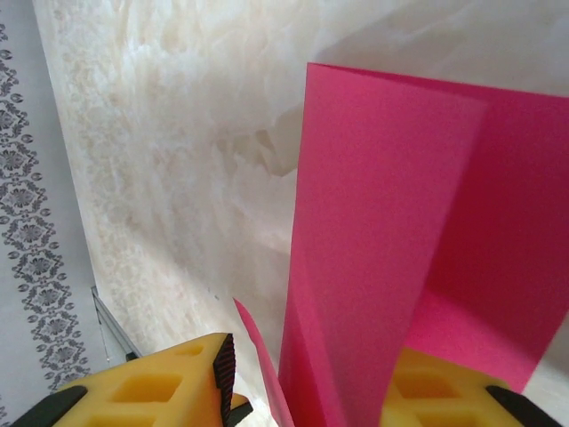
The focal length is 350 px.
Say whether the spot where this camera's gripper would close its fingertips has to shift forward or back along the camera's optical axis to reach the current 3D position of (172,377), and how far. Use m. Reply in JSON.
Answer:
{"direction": "back", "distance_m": 0.024}

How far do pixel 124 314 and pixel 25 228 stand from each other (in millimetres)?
246

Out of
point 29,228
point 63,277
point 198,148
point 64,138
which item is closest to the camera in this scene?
point 198,148

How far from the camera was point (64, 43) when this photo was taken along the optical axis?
15.32 inches

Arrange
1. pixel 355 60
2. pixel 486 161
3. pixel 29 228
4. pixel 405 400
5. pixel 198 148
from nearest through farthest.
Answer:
1. pixel 405 400
2. pixel 486 161
3. pixel 355 60
4. pixel 198 148
5. pixel 29 228

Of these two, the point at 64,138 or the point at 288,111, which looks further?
the point at 64,138

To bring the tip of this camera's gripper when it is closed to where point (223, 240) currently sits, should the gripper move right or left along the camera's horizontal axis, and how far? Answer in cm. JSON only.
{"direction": "left", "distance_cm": 3.7}

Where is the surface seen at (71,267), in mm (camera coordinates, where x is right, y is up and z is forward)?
(-375, -88, 611)

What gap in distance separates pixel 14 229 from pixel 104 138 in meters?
0.329

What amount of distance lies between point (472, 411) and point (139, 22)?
26.6 centimetres

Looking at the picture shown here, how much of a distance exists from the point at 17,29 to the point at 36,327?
47.3 cm

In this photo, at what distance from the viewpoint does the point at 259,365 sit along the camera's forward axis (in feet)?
0.677

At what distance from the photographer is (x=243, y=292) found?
0.202m

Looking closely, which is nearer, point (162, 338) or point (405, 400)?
point (405, 400)

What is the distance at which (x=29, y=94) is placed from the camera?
1.715ft

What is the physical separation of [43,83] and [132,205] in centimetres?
35.9

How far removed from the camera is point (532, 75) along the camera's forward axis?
7.7 centimetres

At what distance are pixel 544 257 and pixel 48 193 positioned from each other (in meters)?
0.660

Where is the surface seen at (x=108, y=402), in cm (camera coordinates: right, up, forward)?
(-3.0, -3.2, 5.9)

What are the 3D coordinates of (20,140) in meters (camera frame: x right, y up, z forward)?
(-0.403, 0.117, 0.528)

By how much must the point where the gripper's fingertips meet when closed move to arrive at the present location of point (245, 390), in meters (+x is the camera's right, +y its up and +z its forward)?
(-0.026, -0.079, 0.138)

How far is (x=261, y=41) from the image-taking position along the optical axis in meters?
0.142

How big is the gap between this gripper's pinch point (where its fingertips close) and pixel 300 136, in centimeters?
8.1

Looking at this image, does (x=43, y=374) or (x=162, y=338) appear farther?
(x=43, y=374)

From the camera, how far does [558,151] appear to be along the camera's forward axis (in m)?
0.074

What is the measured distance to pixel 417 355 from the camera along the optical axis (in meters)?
0.075

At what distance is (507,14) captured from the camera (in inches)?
3.07
